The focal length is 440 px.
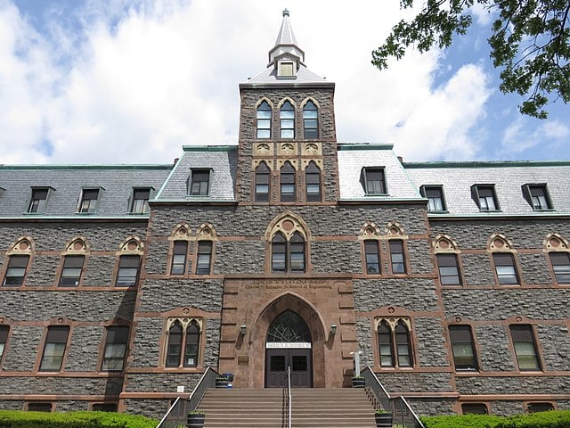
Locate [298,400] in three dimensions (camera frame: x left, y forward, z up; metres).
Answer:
(-0.52, 16.62, -6.98)

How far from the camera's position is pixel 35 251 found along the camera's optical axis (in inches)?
934

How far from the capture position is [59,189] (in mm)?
26375

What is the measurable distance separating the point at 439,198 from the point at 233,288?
12635mm

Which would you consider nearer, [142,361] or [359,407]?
[359,407]

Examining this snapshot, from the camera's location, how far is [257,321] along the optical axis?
2019 cm

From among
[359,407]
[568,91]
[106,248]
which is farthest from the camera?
[106,248]

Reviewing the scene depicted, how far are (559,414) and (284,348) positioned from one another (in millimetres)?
10727

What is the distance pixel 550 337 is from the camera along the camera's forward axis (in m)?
21.0

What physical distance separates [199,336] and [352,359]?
6947 millimetres

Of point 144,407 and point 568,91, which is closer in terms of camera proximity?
point 568,91

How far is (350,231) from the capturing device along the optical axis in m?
22.3

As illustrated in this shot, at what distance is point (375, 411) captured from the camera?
1580cm

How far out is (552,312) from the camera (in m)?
21.5

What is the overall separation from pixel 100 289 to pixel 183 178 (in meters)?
7.21

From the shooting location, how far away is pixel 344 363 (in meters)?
19.3

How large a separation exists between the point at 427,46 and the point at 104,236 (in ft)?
65.3

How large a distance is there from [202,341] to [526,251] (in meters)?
16.8

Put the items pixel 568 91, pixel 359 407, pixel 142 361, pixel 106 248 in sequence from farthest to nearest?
pixel 106 248 > pixel 142 361 > pixel 359 407 > pixel 568 91

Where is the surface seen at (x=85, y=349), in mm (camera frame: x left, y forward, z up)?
(9707, 21562, -6551)

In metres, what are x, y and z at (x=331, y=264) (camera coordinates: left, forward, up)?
(-2.26, 21.48, -2.43)

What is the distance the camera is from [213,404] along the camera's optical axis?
16.5 m

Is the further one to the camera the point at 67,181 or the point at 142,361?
the point at 67,181
